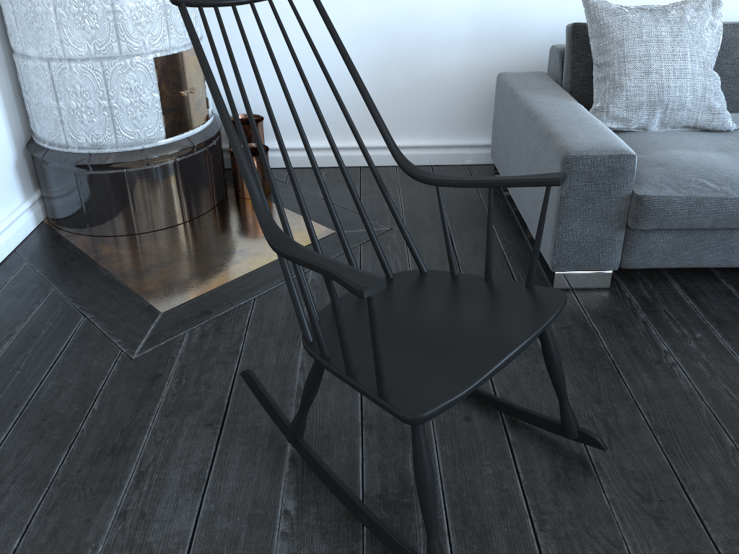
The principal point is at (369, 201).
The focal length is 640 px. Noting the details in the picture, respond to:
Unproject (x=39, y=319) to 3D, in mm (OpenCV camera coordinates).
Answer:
(-1024, 366, 1972)

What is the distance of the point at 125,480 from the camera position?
1.41m

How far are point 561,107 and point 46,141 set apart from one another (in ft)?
6.25

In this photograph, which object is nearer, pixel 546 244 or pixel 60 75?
pixel 546 244

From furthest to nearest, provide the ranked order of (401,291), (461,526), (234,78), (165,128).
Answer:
(234,78)
(165,128)
(401,291)
(461,526)

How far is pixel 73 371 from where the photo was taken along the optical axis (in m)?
1.75

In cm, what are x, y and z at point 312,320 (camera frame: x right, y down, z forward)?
(-11, 23, 122)

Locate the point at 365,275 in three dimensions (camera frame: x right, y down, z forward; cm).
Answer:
(-1, 11, 99)

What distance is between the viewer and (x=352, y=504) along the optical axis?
132 cm

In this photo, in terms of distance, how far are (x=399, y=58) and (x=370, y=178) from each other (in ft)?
1.85

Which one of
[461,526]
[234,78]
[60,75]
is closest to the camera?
[461,526]

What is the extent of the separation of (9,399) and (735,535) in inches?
67.5

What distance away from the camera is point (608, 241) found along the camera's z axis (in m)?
1.99

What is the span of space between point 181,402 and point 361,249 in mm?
913

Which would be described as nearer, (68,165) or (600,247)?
(600,247)

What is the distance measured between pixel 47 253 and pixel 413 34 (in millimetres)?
1751

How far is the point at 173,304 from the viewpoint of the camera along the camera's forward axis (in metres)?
2.03

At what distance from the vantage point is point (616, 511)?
1.32 m

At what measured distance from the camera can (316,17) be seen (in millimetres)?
2812

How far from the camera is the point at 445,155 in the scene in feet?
10.1

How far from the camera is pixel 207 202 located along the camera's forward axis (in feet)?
8.65

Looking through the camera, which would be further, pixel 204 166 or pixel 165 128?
pixel 204 166

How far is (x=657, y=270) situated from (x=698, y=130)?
0.56m
